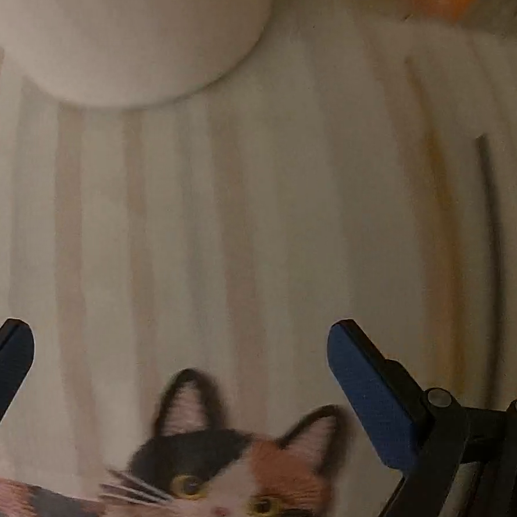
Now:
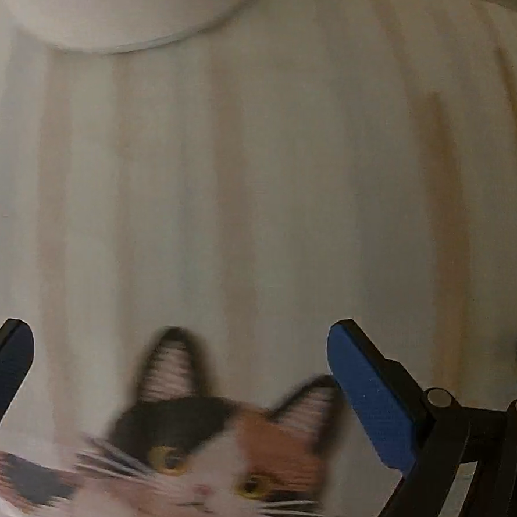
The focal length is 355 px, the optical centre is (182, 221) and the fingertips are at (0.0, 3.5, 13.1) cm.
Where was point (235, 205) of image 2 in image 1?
[240, 256]
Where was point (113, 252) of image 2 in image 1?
[128, 302]
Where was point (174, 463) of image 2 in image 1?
[192, 489]
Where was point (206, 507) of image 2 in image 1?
out of view
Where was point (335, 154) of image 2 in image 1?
[332, 201]
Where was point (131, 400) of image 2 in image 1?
[151, 435]
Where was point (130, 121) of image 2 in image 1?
[139, 177]
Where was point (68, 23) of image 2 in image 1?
[74, 78]
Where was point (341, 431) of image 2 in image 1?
[345, 455]
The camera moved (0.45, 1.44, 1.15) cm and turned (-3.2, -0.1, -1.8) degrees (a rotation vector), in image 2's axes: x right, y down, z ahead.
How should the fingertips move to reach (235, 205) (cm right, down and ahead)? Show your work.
In image 1: (240, 256)
Lens distortion: small
Corrected for the turn = (240, 256) rotated by (3.2, 0.1, 1.8) degrees = (240, 238)
Parallax in y = 238 − 205 = 33 px
Pixels from centre = 238 − 221 = 17 px
Depth = (focal length × move down − pixels from centre × move ahead) ÷ parallax = (355 × 1.44 − 17 × 1.15) ÷ 33 = (511.2 − 19.55) ÷ 33 = 491.65 ÷ 33 = 14.9 cm
Right of the camera = (x − centre x) × depth ÷ focal length = (235 − 182) × 14.9 ÷ 355 = 2.2 cm
Down from the camera = (y − centre y) × depth ÷ focal length = (205 − 221) × 14.9 ÷ 355 = -0.7 cm
Offset = (right, down, depth) − fingertips = (2.2, -0.7, 14.9) − (0.0, 3.5, 13.1) = (2.2, -4.2, 1.8) cm
Between the fingers? no
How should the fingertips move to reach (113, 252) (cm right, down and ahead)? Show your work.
In image 1: (128, 302)
Lens distortion: small
Corrected for the turn = (128, 302) rotated by (3.2, 0.1, 1.8) degrees = (127, 280)
Parallax in y = 280 − 252 = 28 px
Pixels from centre = 280 − 221 = 59 px
Depth = (focal length × move down − pixels from centre × move ahead) ÷ parallax = (355 × 1.44 − 59 × 1.15) ÷ 28 = (511.2 − 67.85) ÷ 28 = 443.35 ÷ 28 = 15.8 cm
Right of the camera = (x − centre x) × depth ÷ focal length = (113 − 182) × 15.8 ÷ 355 = -3.1 cm
Down from the camera = (y − centre y) × depth ÷ focal length = (252 − 221) × 15.8 ÷ 355 = 1.4 cm
Offset = (right, down, depth) − fingertips = (-3.1, 1.4, 15.8) − (0.0, 3.5, 13.1) = (-3.1, -2.1, 2.7) cm
Between the fingers? no
